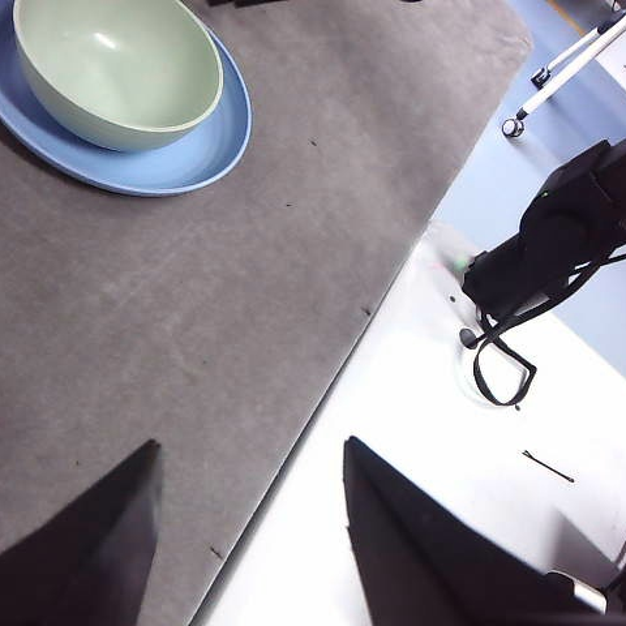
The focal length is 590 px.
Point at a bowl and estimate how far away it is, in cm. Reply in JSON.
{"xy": [124, 71], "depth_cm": 45.5}
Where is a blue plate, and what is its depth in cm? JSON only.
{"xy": [194, 162], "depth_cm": 44.2}
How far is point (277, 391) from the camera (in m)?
0.401
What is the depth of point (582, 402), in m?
0.545
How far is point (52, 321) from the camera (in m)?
0.350
